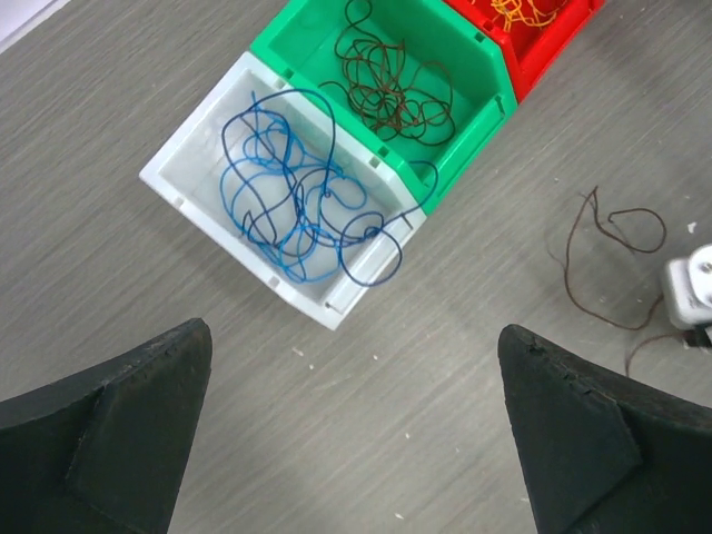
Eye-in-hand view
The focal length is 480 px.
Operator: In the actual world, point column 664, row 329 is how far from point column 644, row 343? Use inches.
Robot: Measured point to point, point column 664, row 329 and point column 644, row 343 are 1 in apart.
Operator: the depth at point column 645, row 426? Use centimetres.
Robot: The z-distance from the camera to point column 645, row 426 is 7 cm.
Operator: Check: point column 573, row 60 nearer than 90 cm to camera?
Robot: Yes
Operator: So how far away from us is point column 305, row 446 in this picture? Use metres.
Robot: The distance from the camera to point column 305, row 446 is 0.41 m.
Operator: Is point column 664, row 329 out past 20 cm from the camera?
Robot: Yes
